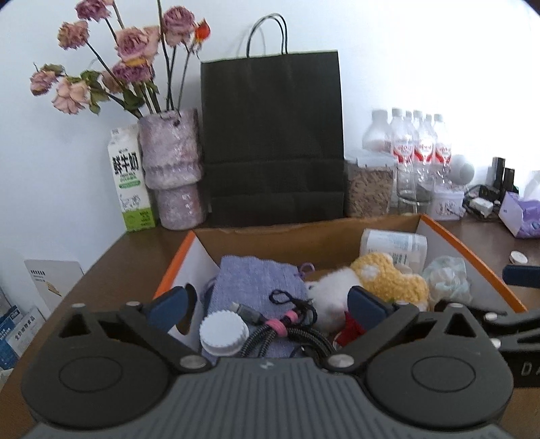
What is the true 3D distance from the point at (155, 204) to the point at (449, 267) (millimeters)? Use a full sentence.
The Euclidean distance from the point at (155, 204) to the point at (449, 267) measures 556 millimeters.
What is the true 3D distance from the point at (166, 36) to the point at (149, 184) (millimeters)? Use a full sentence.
The Euclidean distance from the point at (166, 36) to the point at (149, 184) measures 284 millimeters.
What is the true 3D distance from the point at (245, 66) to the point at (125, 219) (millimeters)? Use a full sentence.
The Euclidean distance from the point at (245, 66) to the point at (125, 219) measures 410 millimeters.
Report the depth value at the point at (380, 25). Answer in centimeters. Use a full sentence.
The camera is separated from the point at (380, 25) by 39.9 centimeters.
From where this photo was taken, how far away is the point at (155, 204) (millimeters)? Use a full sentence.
The distance between the lens and the point at (155, 204) is 532 millimeters.
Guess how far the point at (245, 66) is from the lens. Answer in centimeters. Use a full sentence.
The depth of the point at (245, 66) is 38.6 centimeters.
